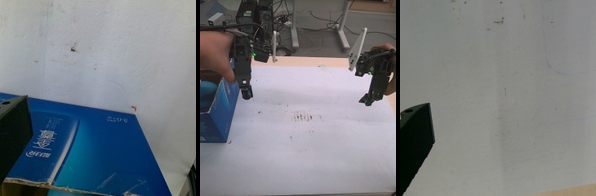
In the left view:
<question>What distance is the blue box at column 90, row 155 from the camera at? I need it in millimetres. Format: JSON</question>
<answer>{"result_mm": 177}</answer>
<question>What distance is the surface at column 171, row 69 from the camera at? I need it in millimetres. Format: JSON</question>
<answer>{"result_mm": 274}</answer>
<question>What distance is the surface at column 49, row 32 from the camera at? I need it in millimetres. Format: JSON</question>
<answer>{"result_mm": 248}</answer>
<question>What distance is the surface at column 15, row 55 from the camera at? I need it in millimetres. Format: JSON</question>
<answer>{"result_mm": 258}</answer>
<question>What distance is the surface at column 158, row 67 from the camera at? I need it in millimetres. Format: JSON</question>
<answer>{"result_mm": 272}</answer>
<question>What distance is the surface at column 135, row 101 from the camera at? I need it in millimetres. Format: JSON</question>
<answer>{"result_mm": 290}</answer>
